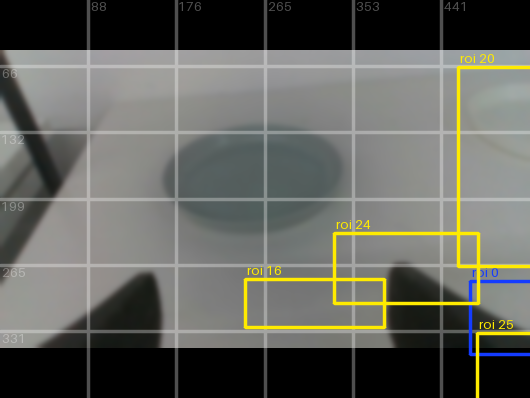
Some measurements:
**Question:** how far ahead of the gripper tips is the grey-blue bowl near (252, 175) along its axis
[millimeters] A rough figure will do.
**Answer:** 291

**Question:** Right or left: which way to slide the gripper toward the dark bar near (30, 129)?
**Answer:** left

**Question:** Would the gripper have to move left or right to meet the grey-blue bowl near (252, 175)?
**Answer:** left

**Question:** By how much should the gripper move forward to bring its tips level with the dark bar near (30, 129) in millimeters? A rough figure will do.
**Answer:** 280

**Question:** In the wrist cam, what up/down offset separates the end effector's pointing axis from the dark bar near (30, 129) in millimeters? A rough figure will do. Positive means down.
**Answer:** -2

